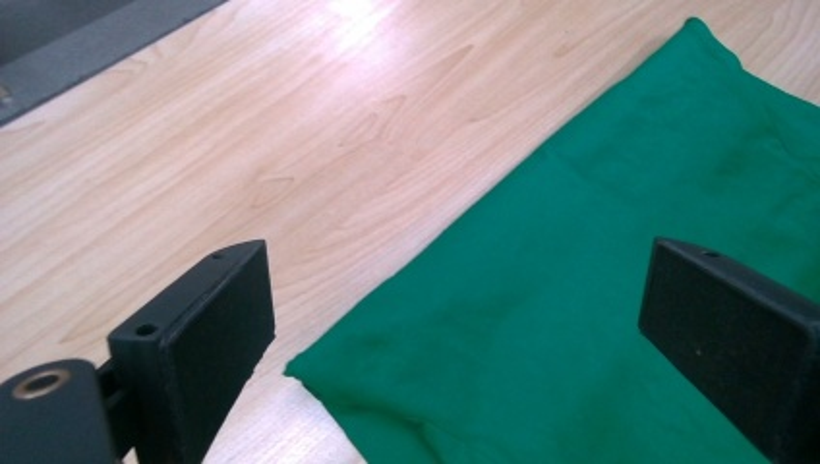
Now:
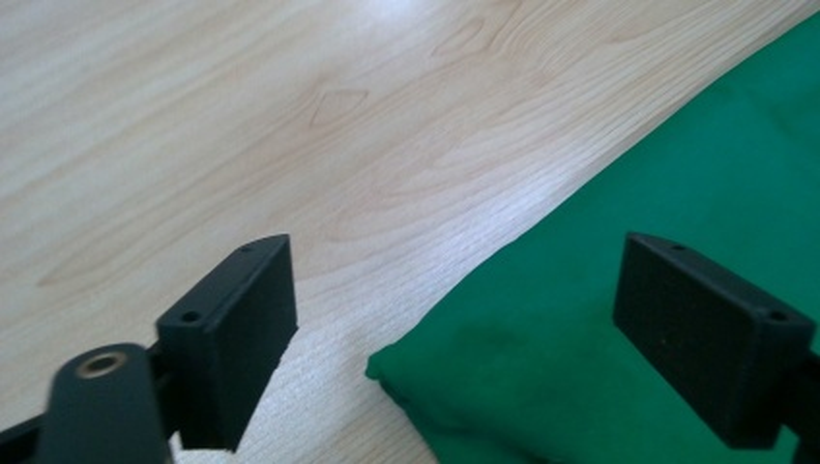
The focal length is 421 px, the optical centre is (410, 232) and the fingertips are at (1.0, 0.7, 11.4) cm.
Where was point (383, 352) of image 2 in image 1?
[296, 359]
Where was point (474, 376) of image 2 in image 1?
[361, 368]
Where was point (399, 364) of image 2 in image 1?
[306, 365]
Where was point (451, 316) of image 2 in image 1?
[347, 330]
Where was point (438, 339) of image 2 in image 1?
[336, 346]
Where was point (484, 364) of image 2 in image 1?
[368, 360]
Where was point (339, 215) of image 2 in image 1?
[274, 270]
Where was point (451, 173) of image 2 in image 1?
[353, 231]
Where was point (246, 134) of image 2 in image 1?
[206, 218]
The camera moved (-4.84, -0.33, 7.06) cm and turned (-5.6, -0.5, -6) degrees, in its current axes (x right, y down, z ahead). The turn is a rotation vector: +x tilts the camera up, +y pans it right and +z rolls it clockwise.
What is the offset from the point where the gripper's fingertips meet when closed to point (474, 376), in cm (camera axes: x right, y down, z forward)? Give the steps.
Same point in image 1: (361, 368)
Lens distortion: small
Corrected for the turn = (361, 368) rotated by (5.6, 0.5, 6) degrees = (354, 318)
Disparity in x = 354 - 474 = -120 px
Pixels from centre = 354 - 410 = -56 px
Depth = (focal length * move right - pixels from centre * move ahead) / disparity = (421 * (-4.84) - (-56) * 7.06) / (-120) = (-2037.64 - (-395.36)) / (-120) = -1642.28 / (-120) = 13.7 cm
Right of the camera = (x - centre x) * depth / focal length = (474 - 410) * 13.7 / 421 = 2.1 cm
Down from the camera = (y - centre y) * depth / focal length = (376 - 232) * 13.7 / 421 = 4.7 cm
Offset = (right, down, depth) - fingertips = (2.1, 4.7, 13.7) - (1.0, 0.7, 11.4) = (1.1, 4.0, 2.3) cm
Is that point where the fingertips would close? no
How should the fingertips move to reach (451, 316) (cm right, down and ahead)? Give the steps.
Same point in image 1: (347, 330)
Lens distortion: small
Corrected for the turn = (347, 330) rotated by (5.6, 0.5, 6) degrees = (344, 281)
Disparity in x = 344 - 451 = -107 px
Pixels from centre = 344 - 410 = -66 px
Depth = (focal length * move right - pixels from centre * move ahead) / disparity = (421 * (-4.84) - (-66) * 7.06) / (-107) = (-2037.64 - (-465.96)) / (-107) = -1571.68 / (-107) = 14.7 cm
Right of the camera = (x - centre x) * depth / focal length = (451 - 410) * 14.7 / 421 = 1.4 cm
Down from the camera = (y - centre y) * depth / focal length = (316 - 232) * 14.7 / 421 = 2.9 cm
Offset = (right, down, depth) - fingertips = (1.4, 2.9, 14.7) - (1.0, 0.7, 11.4) = (0.4, 2.2, 3.3) cm
Is that point where the fingertips would close? no
